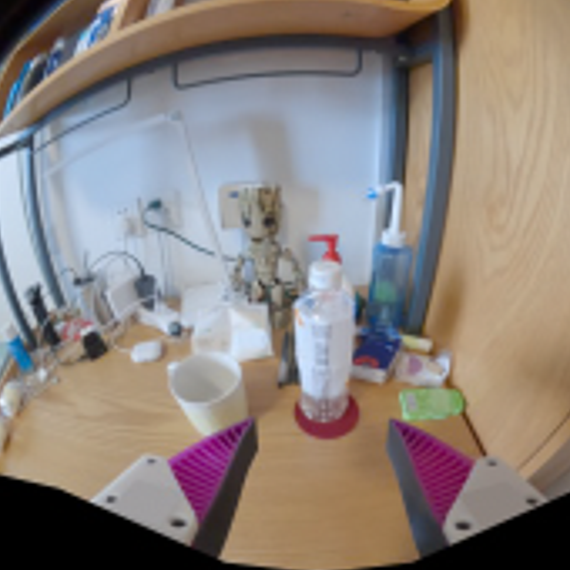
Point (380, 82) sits 0.45 meters from the camera.
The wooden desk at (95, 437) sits 0.32 meters from the camera.
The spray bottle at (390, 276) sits 0.44 meters from the camera.
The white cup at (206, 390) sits 0.37 meters from the camera.
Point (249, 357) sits 0.46 meters from the camera.
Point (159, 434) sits 0.34 meters from the camera.
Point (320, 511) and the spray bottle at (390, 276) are 0.35 meters apart.
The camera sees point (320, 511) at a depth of 0.24 meters.
